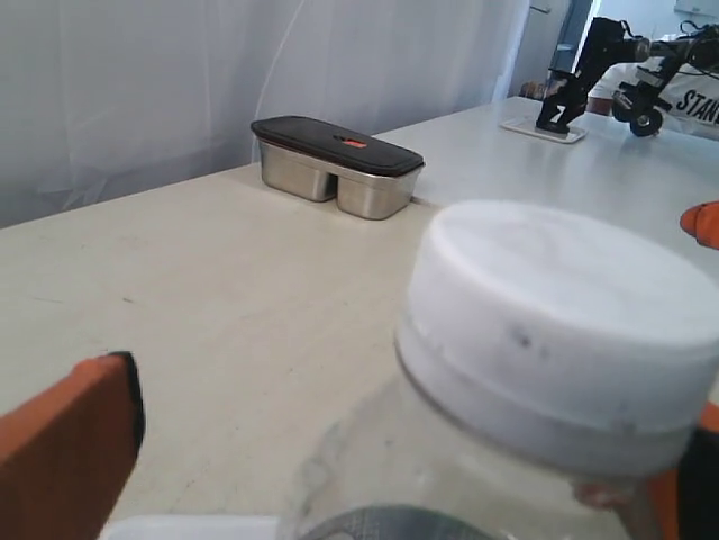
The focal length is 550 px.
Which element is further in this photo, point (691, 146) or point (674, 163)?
point (691, 146)

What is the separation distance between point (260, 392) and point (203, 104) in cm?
50.5

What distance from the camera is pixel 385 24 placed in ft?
3.513

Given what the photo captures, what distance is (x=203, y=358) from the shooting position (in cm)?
40.9

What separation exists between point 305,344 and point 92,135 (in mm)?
391

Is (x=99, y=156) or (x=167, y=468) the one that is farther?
(x=99, y=156)

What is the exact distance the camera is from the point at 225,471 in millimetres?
319

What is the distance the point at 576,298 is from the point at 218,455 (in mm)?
308

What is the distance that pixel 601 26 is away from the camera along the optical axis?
4.031 feet

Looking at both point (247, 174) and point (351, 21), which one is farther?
point (351, 21)

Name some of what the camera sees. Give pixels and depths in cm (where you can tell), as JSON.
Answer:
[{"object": "black stand", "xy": [573, 78], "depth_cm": 127.3}, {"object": "dark lid", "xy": [337, 162], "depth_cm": 67.7}, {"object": "tray", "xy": [191, 527]}]

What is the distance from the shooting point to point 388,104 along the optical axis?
3.915 ft

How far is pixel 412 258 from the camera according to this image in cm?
62.1

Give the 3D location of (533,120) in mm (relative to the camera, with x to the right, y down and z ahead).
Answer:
(445, -314, 1410)

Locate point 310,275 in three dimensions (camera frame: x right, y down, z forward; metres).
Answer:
(-0.047, 0.030, 0.550)

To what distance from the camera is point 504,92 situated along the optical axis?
1832mm

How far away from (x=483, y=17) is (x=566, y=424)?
1544mm

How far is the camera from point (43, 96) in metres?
0.580
